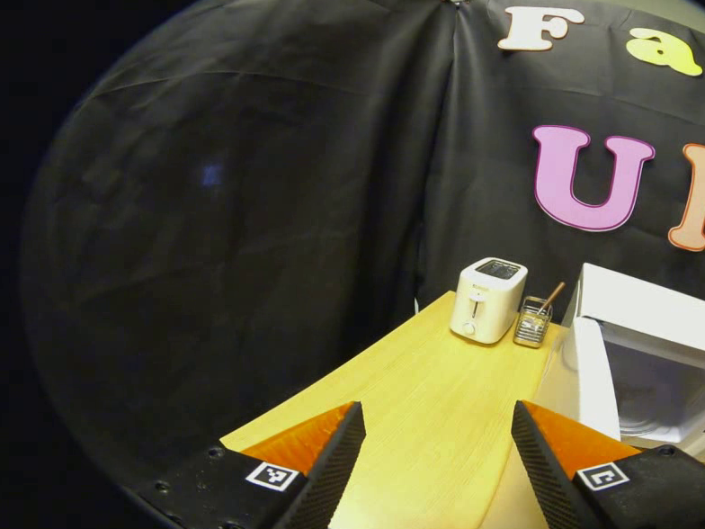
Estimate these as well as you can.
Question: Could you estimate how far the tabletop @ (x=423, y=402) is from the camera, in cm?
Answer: 38.7 centimetres.

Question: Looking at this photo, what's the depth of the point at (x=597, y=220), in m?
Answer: 0.484 metres.

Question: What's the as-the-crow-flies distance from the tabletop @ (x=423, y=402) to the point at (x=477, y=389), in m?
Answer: 0.102 metres.

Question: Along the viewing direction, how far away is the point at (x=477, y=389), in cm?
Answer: 40.5 centimetres.

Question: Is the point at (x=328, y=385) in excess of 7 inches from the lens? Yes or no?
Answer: Yes.

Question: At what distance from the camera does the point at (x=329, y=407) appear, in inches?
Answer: 15.1 inches.

